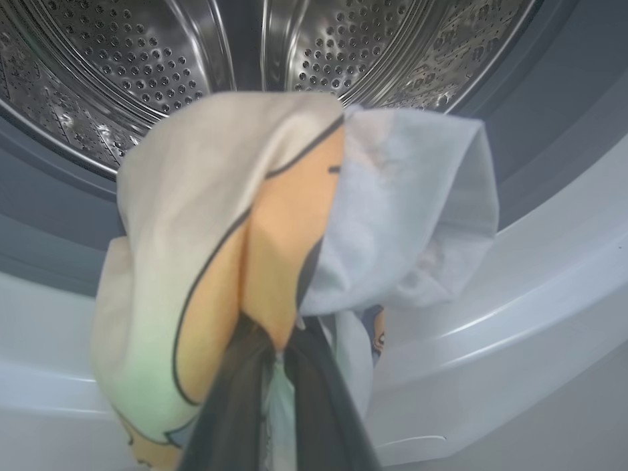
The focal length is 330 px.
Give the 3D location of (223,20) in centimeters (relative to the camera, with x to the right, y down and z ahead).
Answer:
(-9.3, -22.0, 32.5)

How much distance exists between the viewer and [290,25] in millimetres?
341

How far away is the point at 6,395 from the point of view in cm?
13.2

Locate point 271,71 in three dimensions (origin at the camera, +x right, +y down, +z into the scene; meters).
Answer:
(-0.048, -0.184, 0.366)

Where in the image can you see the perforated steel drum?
(126,63)

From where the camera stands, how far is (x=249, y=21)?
12.97 inches

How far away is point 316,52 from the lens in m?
0.363

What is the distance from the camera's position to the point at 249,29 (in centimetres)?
33.5

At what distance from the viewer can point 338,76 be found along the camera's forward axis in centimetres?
38.1

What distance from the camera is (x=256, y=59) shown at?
13.93 inches

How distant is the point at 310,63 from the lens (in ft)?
1.207
